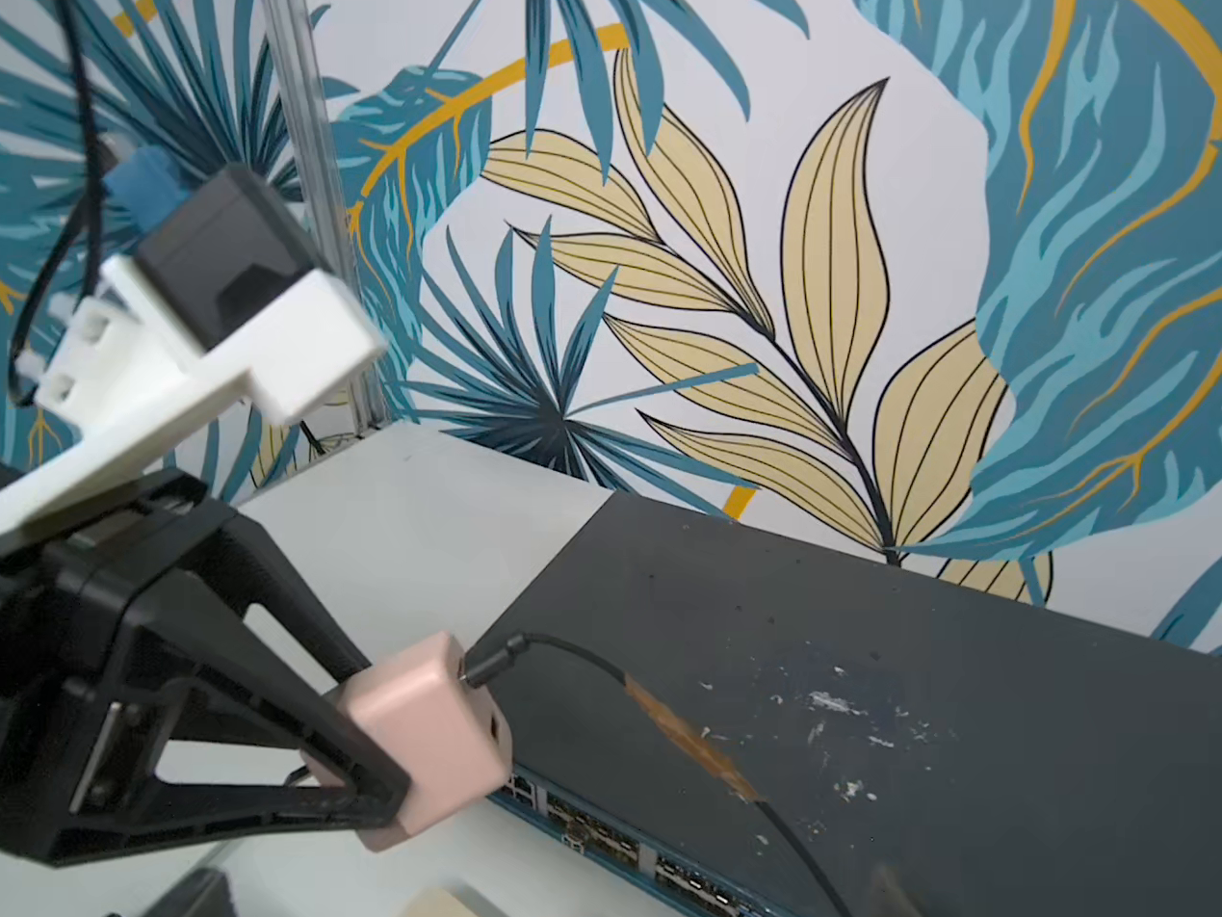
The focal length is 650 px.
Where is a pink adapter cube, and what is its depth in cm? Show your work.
Pixel: (437, 723)
Endpoints: (370, 666), (453, 814)
Size in pixels = sqrt((453 - 370)^2 + (814 - 666)^2) = 170 px
Real size ≈ 4.5 cm
Distance = focal length * real size / size in pixels = 650 * 4.5 / 170 = 17.2 cm
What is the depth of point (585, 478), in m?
0.736
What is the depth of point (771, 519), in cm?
62.3
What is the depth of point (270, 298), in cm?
13.8
